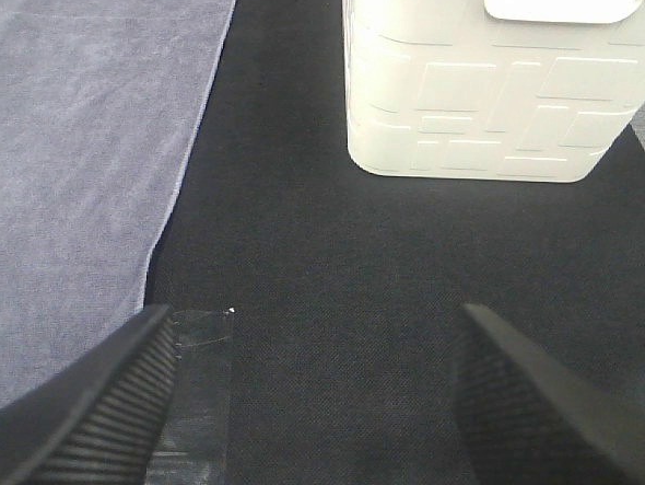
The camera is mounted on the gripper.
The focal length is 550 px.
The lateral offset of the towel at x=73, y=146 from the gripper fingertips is 20.1 cm to the left.
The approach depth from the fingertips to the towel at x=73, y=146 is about 36.9 cm.
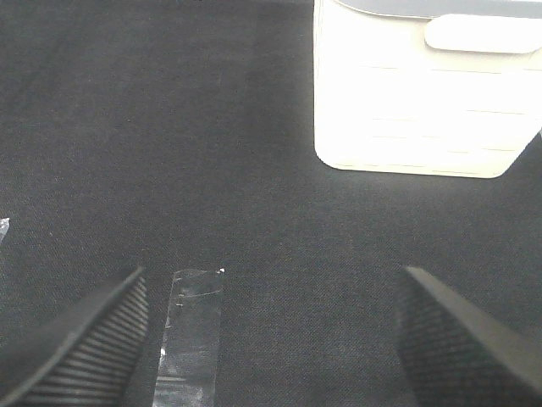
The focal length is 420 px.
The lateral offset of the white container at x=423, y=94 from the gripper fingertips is 14.0 cm to the right.
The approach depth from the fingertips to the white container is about 27.6 cm.
